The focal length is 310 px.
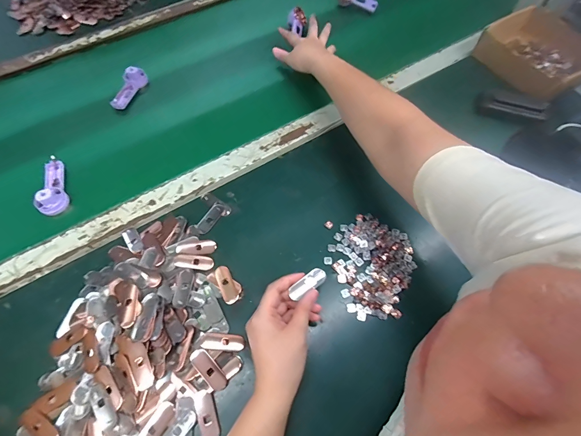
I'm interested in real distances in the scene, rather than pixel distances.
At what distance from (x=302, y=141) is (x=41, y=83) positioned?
1.737 ft

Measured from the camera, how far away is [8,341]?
367mm

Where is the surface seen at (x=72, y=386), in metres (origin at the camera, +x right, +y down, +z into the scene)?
(-0.242, 0.186, 0.342)

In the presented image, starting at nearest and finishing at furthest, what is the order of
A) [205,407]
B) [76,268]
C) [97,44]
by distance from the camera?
[205,407] → [76,268] → [97,44]

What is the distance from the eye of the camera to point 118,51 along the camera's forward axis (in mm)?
648

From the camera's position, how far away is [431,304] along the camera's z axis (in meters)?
0.445

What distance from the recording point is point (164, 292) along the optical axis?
0.387m

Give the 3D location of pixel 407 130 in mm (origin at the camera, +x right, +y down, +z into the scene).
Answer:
(134, -100, 354)

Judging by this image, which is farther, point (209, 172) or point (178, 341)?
point (209, 172)

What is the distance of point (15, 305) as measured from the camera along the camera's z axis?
39.0 centimetres

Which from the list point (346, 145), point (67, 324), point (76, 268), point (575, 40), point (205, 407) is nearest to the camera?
point (205, 407)

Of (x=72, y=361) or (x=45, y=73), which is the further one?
(x=45, y=73)

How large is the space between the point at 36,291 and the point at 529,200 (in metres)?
0.548

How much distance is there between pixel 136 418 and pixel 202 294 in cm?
14.2

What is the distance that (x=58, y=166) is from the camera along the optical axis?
18.98 inches

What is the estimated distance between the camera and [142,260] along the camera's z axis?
1.322 feet

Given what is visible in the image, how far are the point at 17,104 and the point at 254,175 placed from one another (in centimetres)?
48.8

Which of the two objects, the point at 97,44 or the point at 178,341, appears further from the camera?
the point at 97,44

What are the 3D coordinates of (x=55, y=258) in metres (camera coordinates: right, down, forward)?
(-0.316, 0.054, 0.415)

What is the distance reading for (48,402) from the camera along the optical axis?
1.100 feet

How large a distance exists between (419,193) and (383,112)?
0.121 m

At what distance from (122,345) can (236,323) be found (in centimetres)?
13.1

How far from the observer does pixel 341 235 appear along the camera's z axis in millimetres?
431
